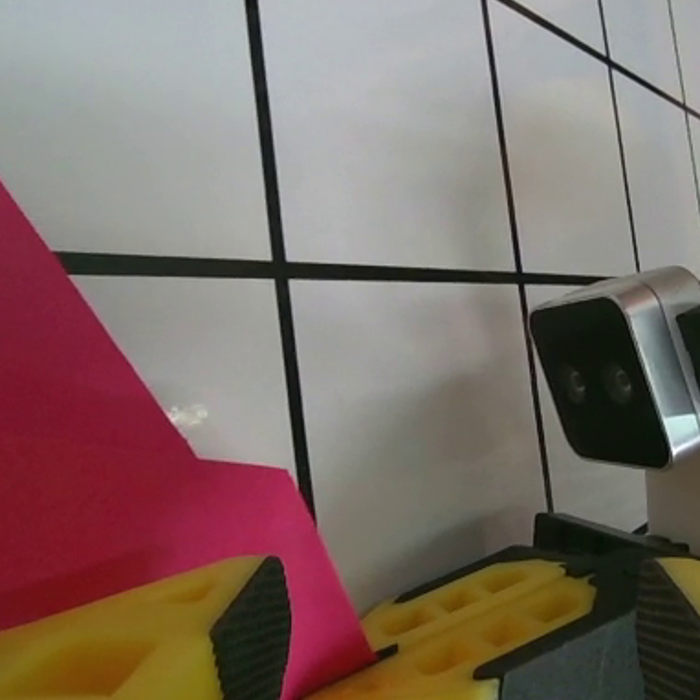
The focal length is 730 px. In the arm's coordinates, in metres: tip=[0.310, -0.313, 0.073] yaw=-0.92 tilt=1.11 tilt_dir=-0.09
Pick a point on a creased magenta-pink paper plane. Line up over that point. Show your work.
Creased magenta-pink paper plane: pixel (39, 488)
Going straight down, the gripper lands at: (200, 571)
Error right in the picture: about -0.028 m
Error up in the picture: about 0.013 m
Picture right, in the arm's axes = (cos(yaw), sin(yaw)) = (cos(-0.92), sin(-0.92)) = (0.606, -0.796)
Picture up, in the arm's axes = (-sin(yaw), cos(yaw)) = (0.796, 0.606)
Move = error right * picture right + error up * picture up = -0.028 * (0.606, -0.796) + 0.013 * (0.796, 0.606) = (-0.007, 0.030) m
Target = tip + move = (0.310, -0.313) + (-0.007, 0.030) = (0.303, -0.283) m
Length of the move = sqrt((-0.007)^2 + 0.030^2) = 0.031 m
Lined up to begin with (within 0.02 m)? 0.031 >= 0.02, so no
